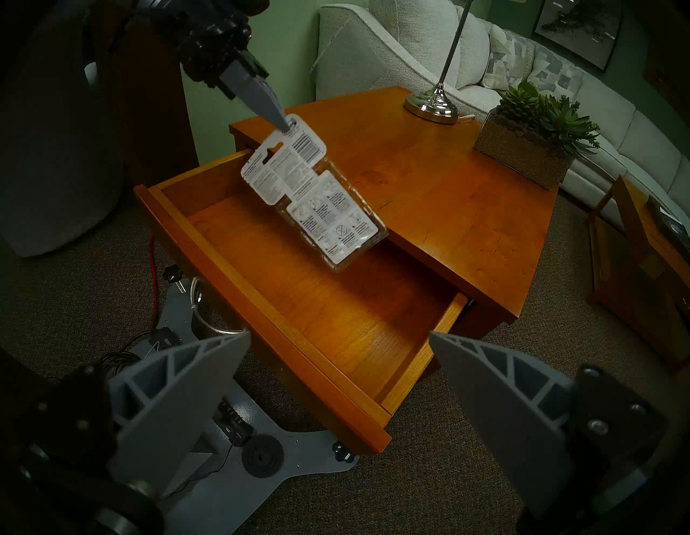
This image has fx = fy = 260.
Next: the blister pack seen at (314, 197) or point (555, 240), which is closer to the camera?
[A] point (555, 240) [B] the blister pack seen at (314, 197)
B
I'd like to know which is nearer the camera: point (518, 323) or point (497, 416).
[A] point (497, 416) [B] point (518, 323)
A
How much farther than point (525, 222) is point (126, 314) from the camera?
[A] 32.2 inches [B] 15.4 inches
B
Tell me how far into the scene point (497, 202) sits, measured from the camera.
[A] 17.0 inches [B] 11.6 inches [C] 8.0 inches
A
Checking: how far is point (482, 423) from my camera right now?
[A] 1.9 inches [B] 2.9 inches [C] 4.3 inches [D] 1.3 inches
B
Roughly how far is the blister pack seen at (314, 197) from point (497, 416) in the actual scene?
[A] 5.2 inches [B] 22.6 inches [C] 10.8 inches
C
